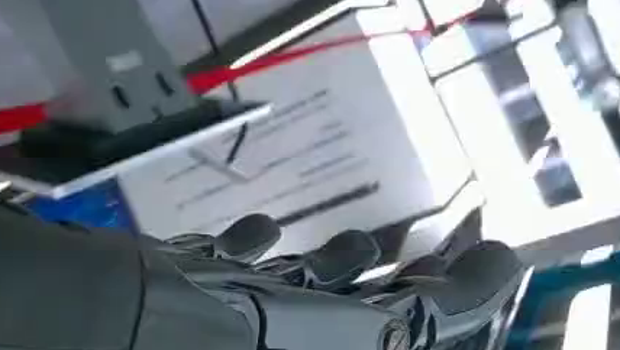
Prompt: What's the distance between point 606,90 and point 96,99?
Options: 1.95 m | 1.28 m
Response: 1.28 m

Prompt: Estimate depth: point 587,80.
Options: 0.83 m | 1.64 m
Response: 1.64 m

Prompt: distance camera point 96,99
Options: 0.42 m | 0.67 m | 1.74 m | 1.08 m
Response: 1.08 m

Prompt: in the picture how much farther away point 606,90 is than point 70,62
Options: 0.06 m | 0.54 m | 0.26 m | 0.12 m
Response: 0.54 m

Prompt: What's the 3D distance point 70,62 to point 587,80?
Options: 2.42 m | 1.29 m | 0.69 m
Response: 1.29 m

